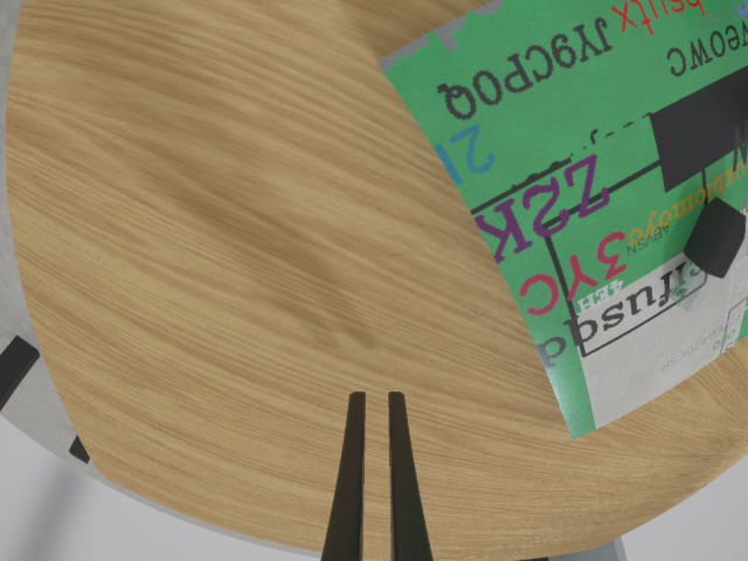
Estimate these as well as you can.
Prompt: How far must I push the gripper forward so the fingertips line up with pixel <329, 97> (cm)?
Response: Around 0.7 centimetres forward.

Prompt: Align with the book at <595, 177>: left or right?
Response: For the book at <595, 177>, it's right.

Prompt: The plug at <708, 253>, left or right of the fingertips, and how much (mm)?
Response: Close to 97 millimetres right.

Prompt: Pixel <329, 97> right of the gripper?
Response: nope

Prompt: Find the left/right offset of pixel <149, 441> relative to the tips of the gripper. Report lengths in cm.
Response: Best guess: 15.6 centimetres left.

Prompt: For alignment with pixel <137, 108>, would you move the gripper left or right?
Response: From what I can see, left.

